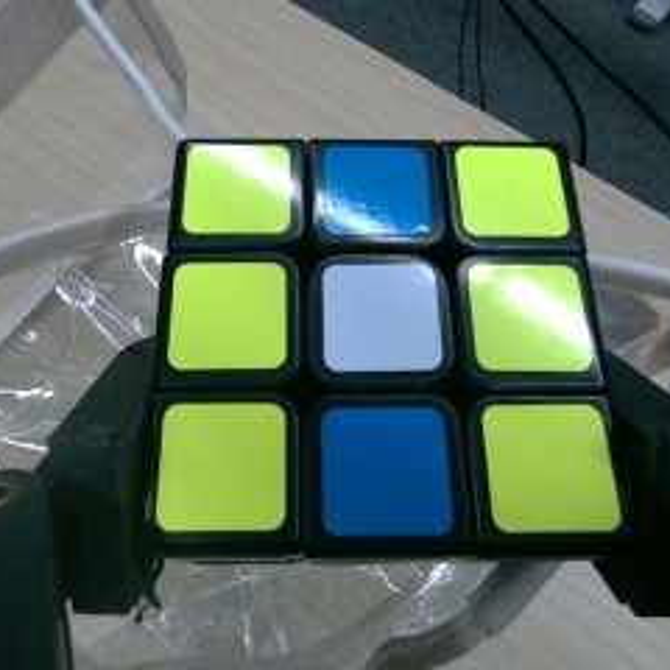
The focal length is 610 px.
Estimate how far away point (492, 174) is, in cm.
9.0
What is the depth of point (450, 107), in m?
0.397
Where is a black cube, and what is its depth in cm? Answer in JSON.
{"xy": [375, 341], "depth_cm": 8.1}
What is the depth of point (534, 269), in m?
0.085
